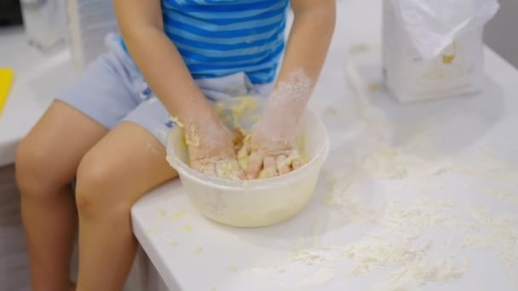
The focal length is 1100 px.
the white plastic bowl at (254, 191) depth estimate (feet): 4.9
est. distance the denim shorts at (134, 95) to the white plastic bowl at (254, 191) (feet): 1.2
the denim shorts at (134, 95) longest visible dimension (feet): 1.0
